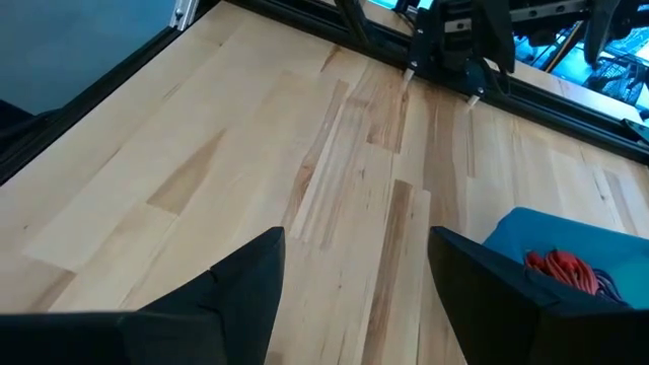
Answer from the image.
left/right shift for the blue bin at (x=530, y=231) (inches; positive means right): 6.6
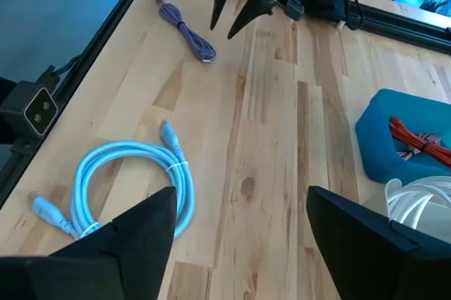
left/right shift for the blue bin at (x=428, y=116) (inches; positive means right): 12.1
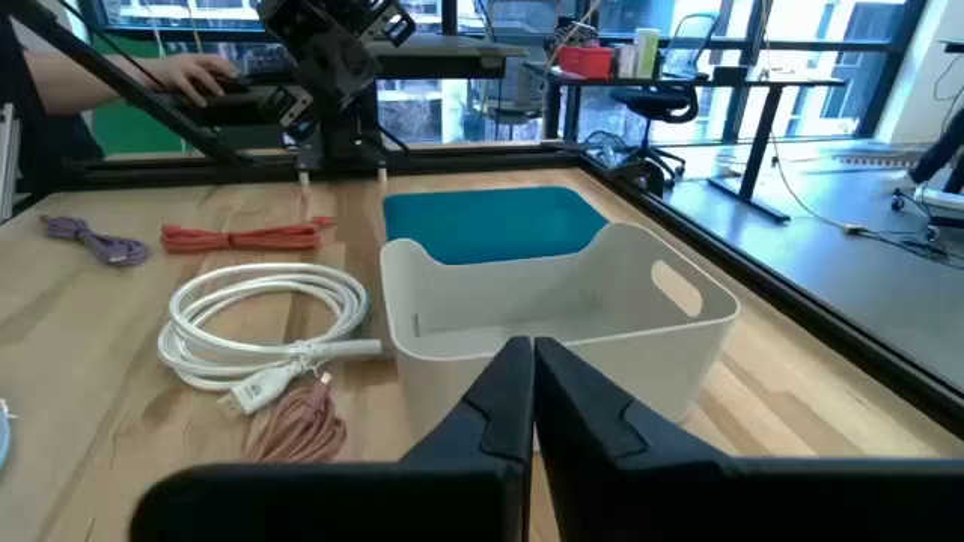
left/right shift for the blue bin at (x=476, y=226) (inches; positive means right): -1.0
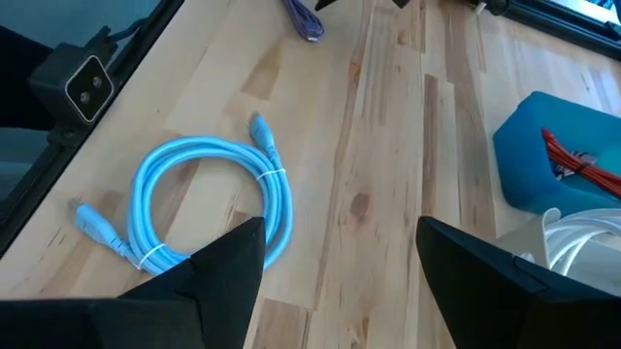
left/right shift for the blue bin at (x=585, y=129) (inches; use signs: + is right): 12.5
